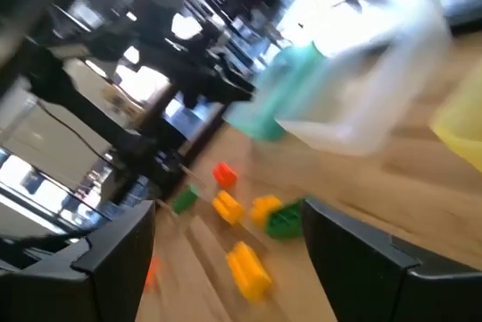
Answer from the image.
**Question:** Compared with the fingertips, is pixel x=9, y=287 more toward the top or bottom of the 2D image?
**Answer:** bottom

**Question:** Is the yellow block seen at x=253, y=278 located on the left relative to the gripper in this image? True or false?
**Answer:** false

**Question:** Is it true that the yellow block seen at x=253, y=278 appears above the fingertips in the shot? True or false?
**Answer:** false

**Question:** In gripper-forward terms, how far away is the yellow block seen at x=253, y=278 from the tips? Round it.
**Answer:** 15cm

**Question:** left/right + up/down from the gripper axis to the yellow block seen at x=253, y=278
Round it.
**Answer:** 4cm to the right; 17cm down

